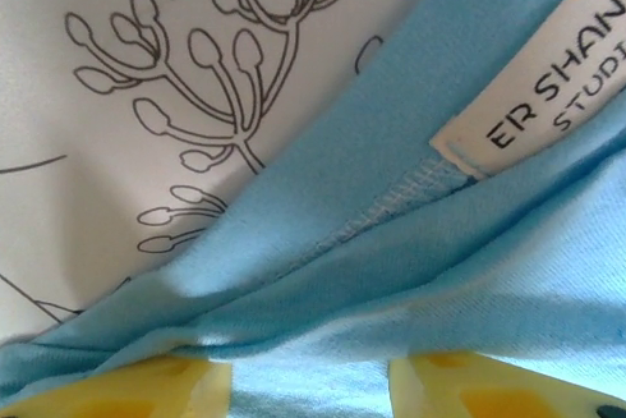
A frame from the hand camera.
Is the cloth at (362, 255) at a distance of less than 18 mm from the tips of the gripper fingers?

no

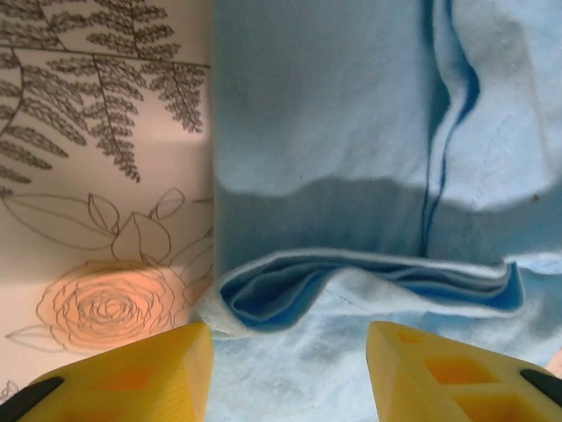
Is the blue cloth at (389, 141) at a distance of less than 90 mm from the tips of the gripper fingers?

yes

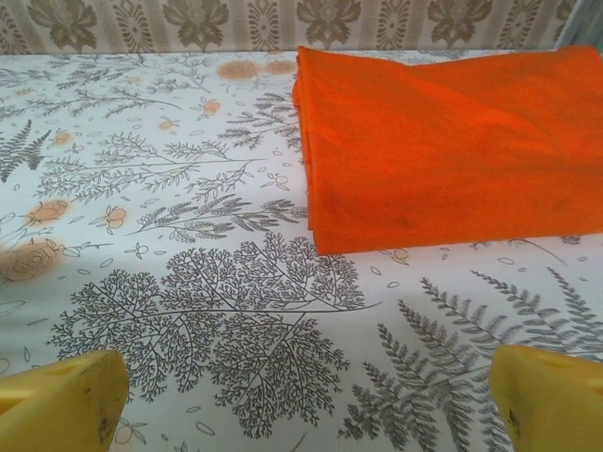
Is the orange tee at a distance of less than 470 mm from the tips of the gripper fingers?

yes

